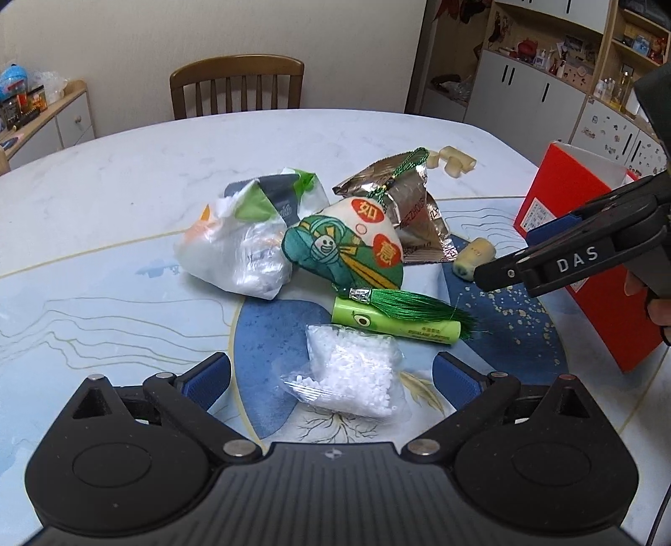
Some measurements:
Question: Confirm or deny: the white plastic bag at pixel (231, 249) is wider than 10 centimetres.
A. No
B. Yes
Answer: A

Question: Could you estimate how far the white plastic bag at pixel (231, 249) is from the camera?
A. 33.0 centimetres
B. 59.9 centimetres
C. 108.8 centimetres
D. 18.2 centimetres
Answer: D

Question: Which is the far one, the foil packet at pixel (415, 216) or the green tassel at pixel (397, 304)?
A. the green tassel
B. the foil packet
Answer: B

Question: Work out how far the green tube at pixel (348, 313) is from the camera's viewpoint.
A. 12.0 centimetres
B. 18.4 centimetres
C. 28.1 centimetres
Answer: B

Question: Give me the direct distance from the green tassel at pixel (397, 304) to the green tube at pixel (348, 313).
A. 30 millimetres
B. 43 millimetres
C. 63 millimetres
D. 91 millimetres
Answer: A

